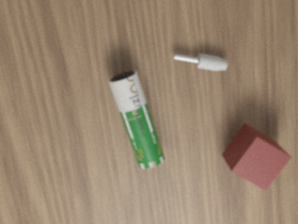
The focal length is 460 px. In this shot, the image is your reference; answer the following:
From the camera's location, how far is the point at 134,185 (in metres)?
0.361

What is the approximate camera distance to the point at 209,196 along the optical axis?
14.57 inches

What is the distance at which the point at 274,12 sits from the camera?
330mm

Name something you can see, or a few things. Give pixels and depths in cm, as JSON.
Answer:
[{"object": "plug", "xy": [204, 61], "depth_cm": 32.6}, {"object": "block", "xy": [255, 156], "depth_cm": 32.9}, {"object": "battery", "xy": [137, 119], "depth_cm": 32.3}]

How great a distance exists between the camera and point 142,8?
321 mm

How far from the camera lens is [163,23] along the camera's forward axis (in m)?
0.325

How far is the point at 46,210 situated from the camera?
36.1 centimetres
